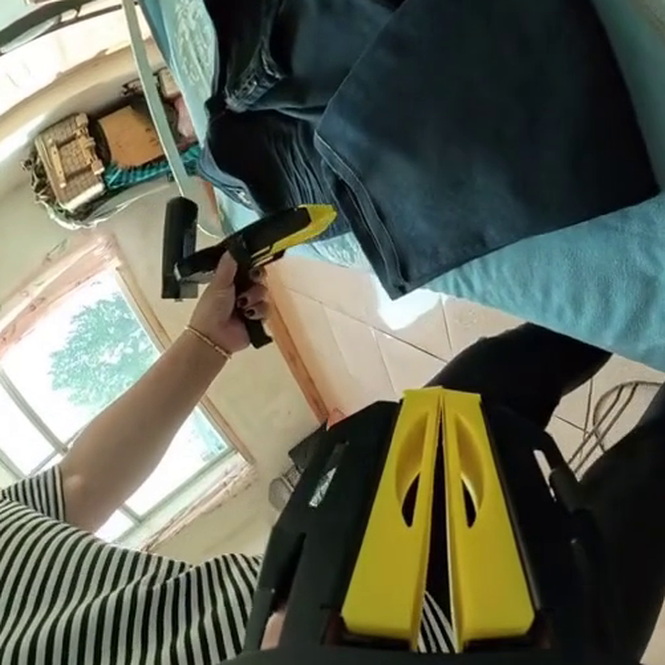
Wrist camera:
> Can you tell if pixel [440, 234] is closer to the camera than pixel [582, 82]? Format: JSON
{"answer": false}
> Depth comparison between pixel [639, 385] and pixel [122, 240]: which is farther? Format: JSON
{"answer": "pixel [122, 240]"}
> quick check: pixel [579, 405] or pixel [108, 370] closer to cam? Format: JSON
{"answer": "pixel [579, 405]"}
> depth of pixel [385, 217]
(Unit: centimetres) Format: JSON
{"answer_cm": 52.6}
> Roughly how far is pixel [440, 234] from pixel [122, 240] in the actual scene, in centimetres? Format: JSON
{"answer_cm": 391.8}
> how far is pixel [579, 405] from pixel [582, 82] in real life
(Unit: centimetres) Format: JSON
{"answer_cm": 130.0}
